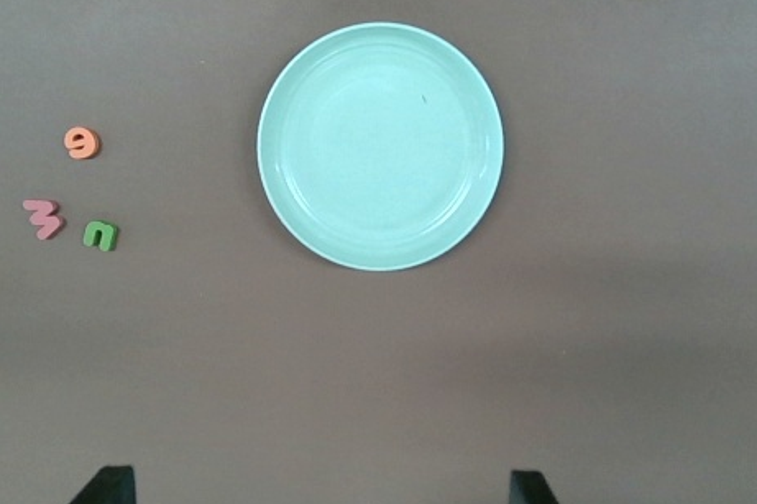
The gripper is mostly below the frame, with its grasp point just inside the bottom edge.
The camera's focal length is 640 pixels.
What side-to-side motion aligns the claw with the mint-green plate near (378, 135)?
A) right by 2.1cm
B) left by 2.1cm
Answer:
A
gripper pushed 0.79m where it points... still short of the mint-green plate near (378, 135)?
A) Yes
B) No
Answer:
B
